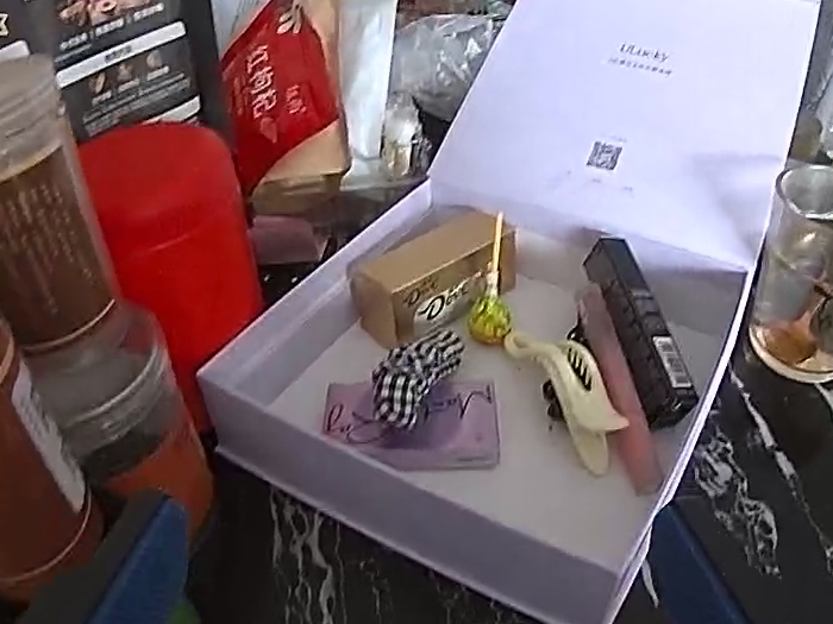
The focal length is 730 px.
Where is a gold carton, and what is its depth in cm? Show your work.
Pixel: (425, 281)
Edge pixels: (358, 316), (490, 250)
Size in the image = sqrt((490 - 358)**2 + (316 - 250)**2) = 148 px
Real size ~ 8.9 cm
Depth = focal length * real size / size in the image = 730 * 8.9 / 148 = 43.9 cm
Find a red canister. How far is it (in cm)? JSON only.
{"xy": [167, 195], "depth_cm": 31.6}
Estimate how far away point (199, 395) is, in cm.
36.7
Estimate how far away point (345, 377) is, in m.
0.42
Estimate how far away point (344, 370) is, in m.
0.42
